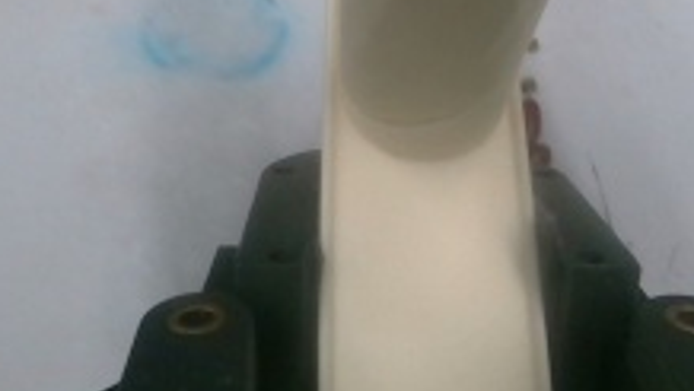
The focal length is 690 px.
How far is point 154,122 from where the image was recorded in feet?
0.706

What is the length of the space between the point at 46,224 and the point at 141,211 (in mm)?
28

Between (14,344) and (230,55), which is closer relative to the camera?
(14,344)

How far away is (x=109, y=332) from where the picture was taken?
186 mm

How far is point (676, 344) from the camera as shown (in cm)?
6.8

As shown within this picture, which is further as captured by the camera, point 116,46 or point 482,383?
point 116,46

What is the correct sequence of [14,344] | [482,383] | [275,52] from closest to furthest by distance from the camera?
[482,383] < [14,344] < [275,52]

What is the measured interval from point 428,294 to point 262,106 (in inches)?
5.58

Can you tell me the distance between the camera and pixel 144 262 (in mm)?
195

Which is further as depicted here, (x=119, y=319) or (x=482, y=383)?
(x=119, y=319)

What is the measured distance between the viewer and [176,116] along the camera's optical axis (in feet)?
0.707

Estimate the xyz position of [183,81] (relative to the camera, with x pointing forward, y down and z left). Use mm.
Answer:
(222, -37, 52)

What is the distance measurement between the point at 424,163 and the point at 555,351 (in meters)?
0.030

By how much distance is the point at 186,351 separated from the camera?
0.068 metres

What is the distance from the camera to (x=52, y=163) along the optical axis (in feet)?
0.687

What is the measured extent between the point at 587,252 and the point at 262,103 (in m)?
0.149

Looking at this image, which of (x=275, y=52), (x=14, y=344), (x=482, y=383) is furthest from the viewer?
(x=275, y=52)

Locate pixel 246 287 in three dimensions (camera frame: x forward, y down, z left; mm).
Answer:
(80, 11, 12)

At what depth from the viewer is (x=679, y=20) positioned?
0.226m

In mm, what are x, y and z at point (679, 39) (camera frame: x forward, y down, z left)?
(223, -51, -108)

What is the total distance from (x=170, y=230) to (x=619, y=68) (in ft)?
0.483

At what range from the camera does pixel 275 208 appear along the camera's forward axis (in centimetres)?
9.3

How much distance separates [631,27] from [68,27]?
0.187m
